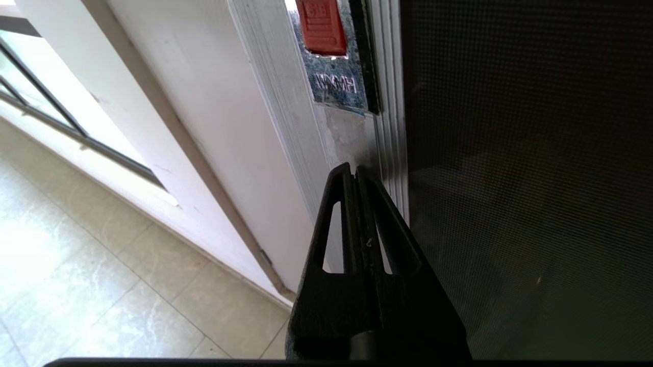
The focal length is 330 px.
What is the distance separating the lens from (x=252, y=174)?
2.463 ft

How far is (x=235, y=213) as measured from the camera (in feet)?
3.44

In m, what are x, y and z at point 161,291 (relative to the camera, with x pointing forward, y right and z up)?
(1.733, -0.877, -0.549)

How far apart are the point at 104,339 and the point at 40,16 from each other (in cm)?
149.3

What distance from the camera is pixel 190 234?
1682mm

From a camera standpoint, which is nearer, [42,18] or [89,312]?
[42,18]

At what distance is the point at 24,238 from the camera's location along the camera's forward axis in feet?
7.31

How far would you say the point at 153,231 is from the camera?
203.5 cm

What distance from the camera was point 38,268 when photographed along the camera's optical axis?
6.615 ft

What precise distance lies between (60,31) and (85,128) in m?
1.34

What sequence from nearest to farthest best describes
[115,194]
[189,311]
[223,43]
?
1. [223,43]
2. [189,311]
3. [115,194]

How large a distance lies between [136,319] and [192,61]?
1.57 m

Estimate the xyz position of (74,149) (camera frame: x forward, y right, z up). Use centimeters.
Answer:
(215.6, -167.1, 24.4)

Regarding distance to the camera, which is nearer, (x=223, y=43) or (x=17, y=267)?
(x=223, y=43)

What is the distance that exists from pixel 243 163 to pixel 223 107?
6.39 inches

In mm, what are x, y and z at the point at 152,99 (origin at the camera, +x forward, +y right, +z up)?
(732, -391, 194)

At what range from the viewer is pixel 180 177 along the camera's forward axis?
39.41 inches

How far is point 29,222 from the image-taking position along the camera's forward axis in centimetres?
232.6

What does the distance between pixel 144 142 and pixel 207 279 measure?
3.176ft

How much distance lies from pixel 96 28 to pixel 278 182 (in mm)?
453

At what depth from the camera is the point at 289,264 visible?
111.4cm

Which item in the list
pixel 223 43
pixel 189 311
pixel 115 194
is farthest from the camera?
pixel 115 194

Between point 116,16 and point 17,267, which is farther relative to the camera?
point 17,267
